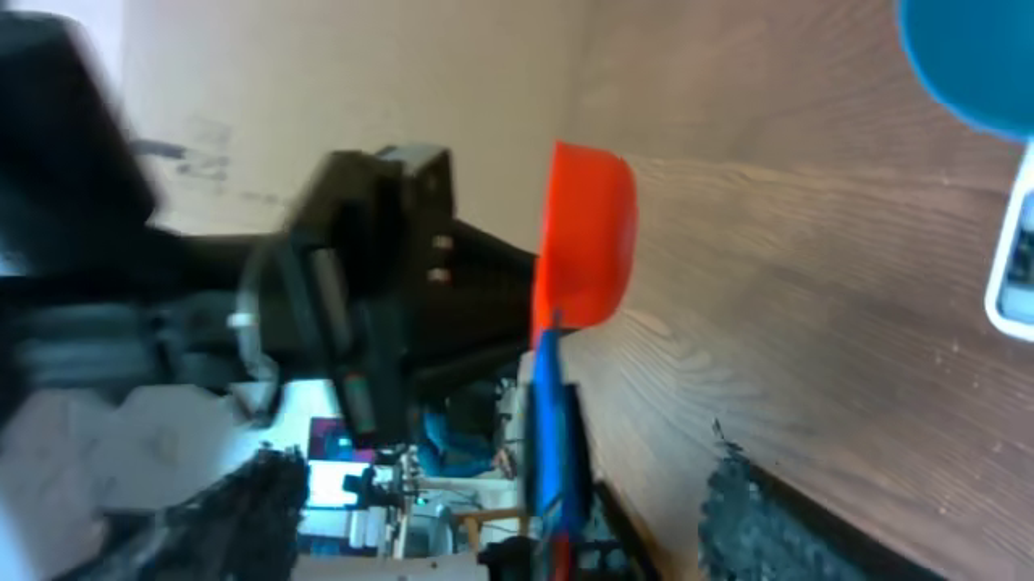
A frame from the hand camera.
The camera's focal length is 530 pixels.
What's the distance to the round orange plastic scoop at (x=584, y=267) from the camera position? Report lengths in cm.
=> 15.0 centimeters.
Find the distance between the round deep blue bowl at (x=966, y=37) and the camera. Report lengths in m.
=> Roughly 0.197 meters from the viewpoint.
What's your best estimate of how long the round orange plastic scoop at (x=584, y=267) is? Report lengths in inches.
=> I'd say 2.1 inches.
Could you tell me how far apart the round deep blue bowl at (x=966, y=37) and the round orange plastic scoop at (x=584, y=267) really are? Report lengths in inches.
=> Around 7.2 inches.
